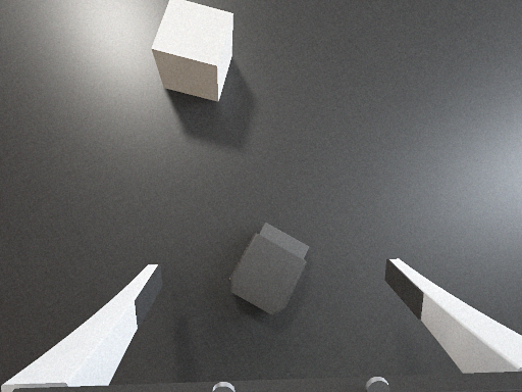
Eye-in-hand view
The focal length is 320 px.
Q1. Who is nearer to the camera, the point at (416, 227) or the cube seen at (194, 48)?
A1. The cube seen at (194, 48)

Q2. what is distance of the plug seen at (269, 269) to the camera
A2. 0.164 m

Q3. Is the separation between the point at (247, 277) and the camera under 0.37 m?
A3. Yes

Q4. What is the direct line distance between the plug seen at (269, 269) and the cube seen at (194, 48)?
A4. 0.121 m

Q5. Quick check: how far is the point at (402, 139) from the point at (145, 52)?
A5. 0.173 m

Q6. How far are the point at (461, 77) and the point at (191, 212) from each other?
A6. 0.208 m

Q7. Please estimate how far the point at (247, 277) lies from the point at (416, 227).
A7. 0.107 m

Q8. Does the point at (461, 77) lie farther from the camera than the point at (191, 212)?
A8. Yes

